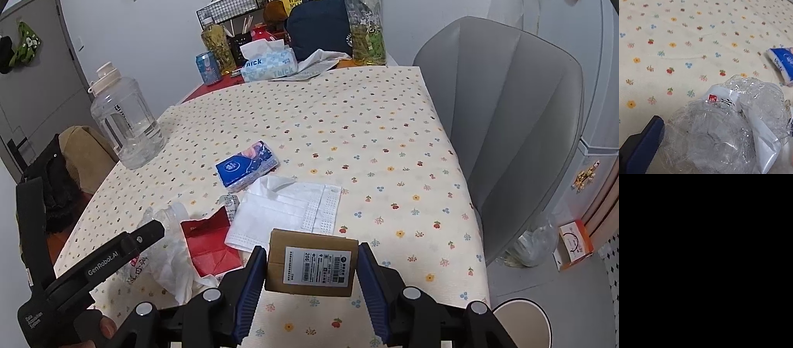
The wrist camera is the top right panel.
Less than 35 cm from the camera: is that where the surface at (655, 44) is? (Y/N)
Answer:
Y
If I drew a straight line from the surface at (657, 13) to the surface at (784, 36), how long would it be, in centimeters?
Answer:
I get 22.0 cm.
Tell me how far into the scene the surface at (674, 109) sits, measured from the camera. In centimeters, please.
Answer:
Depth: 15.3 cm.
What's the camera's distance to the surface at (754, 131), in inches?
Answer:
The camera is 3.8 in from the surface at (754, 131).
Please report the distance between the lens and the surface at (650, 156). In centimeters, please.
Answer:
Somewhere near 9.3 cm.
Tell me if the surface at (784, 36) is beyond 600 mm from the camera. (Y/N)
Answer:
N
